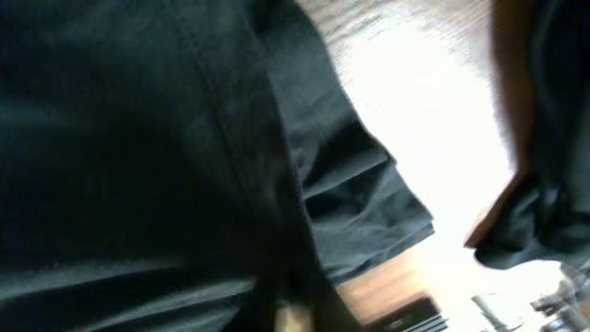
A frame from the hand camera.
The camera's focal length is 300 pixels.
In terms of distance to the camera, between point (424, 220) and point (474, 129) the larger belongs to point (424, 220).
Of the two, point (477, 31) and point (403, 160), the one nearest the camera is point (477, 31).
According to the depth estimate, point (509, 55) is 16.8 cm from the camera.
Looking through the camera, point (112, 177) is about 13.8 cm away.
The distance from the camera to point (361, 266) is 26.3 cm.
